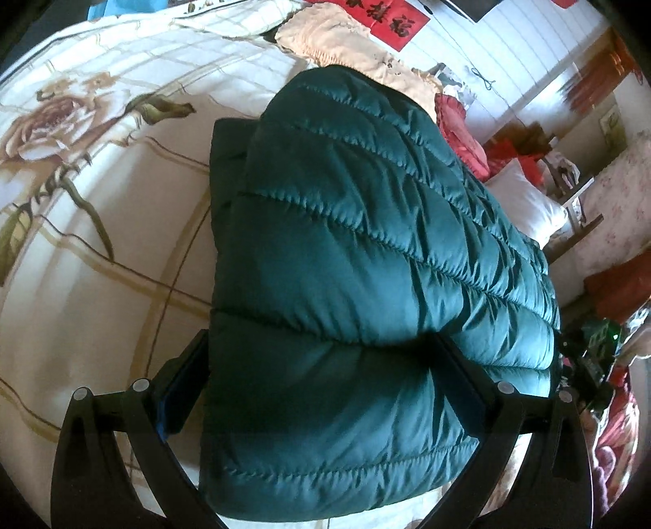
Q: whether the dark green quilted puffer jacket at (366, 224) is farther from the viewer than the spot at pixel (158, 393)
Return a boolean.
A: true
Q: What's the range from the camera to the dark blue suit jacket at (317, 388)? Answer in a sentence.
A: I don't see any dark blue suit jacket in this image.
